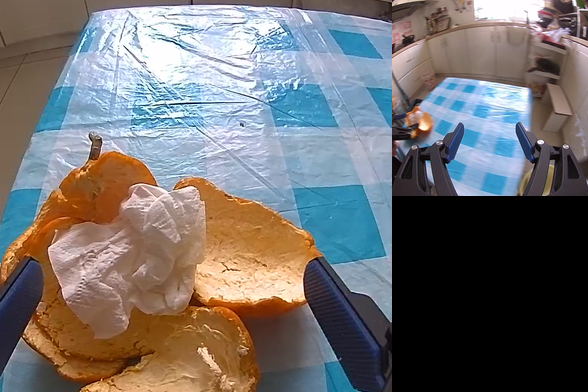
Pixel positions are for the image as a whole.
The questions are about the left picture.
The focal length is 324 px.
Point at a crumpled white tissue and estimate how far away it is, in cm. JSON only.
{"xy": [136, 253], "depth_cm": 13.6}
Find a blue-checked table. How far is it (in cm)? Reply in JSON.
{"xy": [382, 143], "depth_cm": 22.3}
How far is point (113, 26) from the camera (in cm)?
34.7
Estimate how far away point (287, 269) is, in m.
0.16
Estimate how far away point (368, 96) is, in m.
0.26
